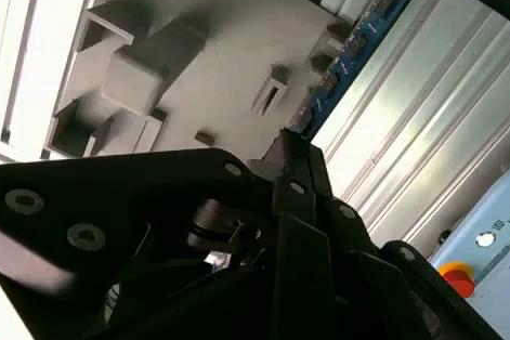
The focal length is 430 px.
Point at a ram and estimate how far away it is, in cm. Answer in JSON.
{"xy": [366, 30], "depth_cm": 15.7}
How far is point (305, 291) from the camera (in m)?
0.08
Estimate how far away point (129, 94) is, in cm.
22.6
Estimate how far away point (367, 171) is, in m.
0.40
